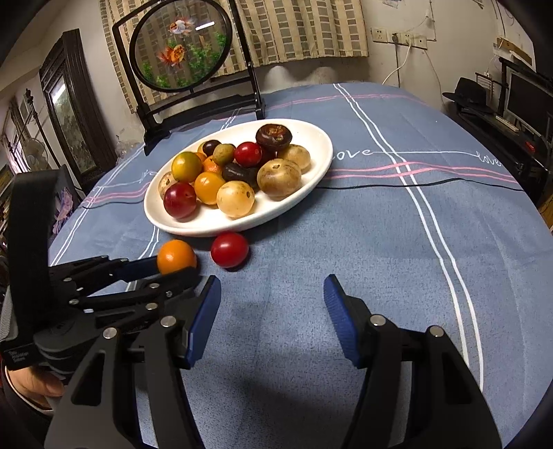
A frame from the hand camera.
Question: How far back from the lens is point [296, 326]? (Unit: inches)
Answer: It's 5.3 inches away.

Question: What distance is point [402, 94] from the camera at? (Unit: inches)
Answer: I'd estimate 15.9 inches.

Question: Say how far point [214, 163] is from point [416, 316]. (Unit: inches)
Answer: 10.3 inches

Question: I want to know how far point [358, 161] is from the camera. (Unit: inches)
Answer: That's 9.5 inches.

